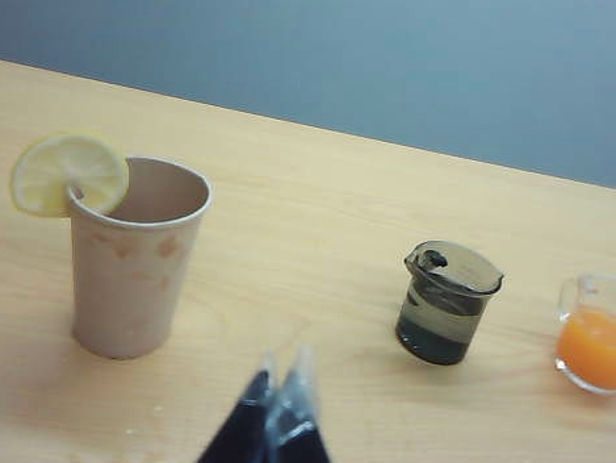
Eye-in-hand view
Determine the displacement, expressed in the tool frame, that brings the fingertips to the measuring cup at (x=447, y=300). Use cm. right by 7.8 cm, down by 17.8 cm and forward by 21.7 cm
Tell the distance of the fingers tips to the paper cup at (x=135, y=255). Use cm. about 22.1 cm
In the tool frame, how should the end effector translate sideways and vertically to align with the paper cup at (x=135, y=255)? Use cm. left by 9.0 cm and down by 10.7 cm
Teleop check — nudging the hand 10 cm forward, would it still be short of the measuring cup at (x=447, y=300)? yep
